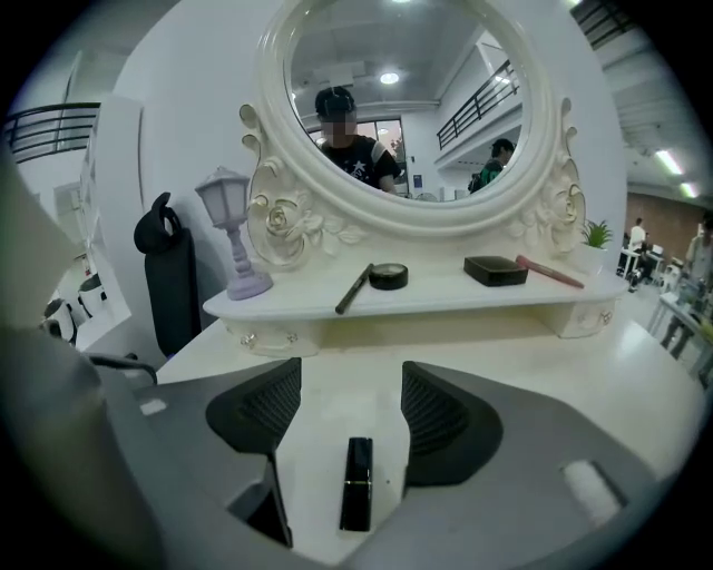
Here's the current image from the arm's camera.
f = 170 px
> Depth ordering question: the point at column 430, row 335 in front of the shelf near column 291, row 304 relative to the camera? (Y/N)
N
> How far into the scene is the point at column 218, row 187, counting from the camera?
16.0 centimetres
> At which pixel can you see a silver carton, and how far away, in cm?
can't see any silver carton
